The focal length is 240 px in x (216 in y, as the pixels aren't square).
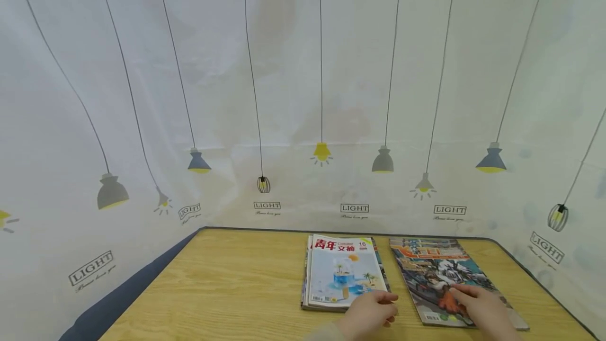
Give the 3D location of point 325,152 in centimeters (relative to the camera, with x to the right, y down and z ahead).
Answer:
(7.1, -6.1, 72.6)

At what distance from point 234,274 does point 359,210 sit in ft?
1.419

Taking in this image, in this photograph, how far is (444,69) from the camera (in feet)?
2.001

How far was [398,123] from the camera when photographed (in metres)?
0.681

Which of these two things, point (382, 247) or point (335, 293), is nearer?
point (335, 293)

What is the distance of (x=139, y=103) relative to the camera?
0.582 m

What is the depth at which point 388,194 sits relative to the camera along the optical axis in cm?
75.1

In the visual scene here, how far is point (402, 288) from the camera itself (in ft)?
1.916

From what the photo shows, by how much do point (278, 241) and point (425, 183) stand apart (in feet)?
1.686

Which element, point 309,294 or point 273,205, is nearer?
point 309,294

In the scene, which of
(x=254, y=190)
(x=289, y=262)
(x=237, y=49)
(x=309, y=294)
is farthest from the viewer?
(x=254, y=190)

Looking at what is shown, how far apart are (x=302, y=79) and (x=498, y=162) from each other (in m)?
0.603

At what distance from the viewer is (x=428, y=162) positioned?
0.704 metres

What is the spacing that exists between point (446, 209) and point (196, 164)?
31.64 inches

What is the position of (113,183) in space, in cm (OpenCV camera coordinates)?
(-42.5, 3.1, 53.5)

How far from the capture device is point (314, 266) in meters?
0.643

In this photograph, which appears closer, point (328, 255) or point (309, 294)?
point (309, 294)

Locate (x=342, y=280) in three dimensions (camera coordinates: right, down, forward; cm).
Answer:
(10.1, 30.7, 59.9)

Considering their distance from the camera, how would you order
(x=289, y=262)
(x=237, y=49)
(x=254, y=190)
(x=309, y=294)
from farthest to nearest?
1. (x=254, y=190)
2. (x=289, y=262)
3. (x=237, y=49)
4. (x=309, y=294)

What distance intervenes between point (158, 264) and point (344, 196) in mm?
600

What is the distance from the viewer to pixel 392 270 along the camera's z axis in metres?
0.636

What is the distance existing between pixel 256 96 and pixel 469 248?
0.812 metres

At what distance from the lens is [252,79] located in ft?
2.157
